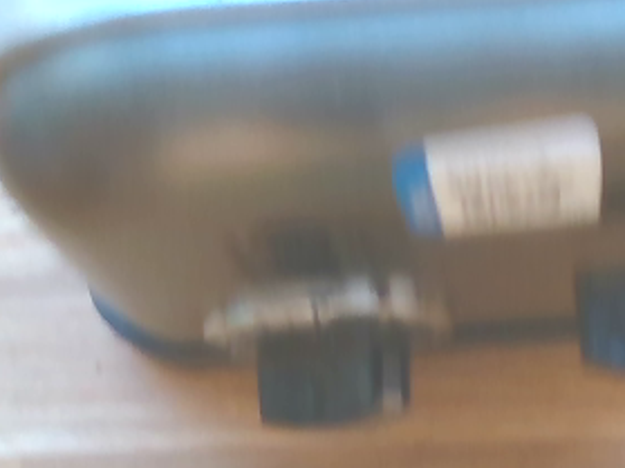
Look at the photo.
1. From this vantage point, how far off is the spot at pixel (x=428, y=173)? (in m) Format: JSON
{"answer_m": 0.204}
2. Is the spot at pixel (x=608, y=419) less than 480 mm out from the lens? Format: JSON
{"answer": true}
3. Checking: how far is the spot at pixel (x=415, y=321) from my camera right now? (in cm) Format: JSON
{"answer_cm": 29.3}
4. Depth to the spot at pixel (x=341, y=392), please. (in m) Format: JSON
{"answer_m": 0.292}
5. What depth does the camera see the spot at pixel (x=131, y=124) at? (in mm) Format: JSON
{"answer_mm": 206}
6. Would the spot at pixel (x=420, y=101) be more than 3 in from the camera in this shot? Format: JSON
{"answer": true}
